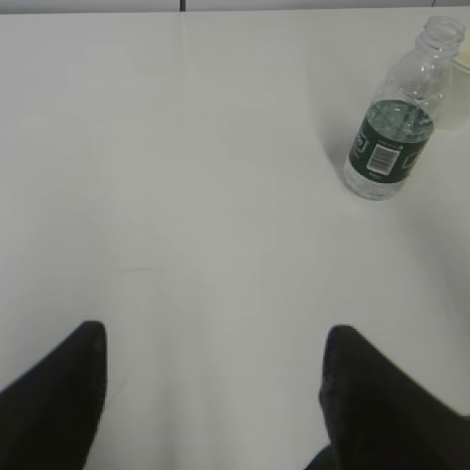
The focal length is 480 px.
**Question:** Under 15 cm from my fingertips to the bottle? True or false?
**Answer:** false

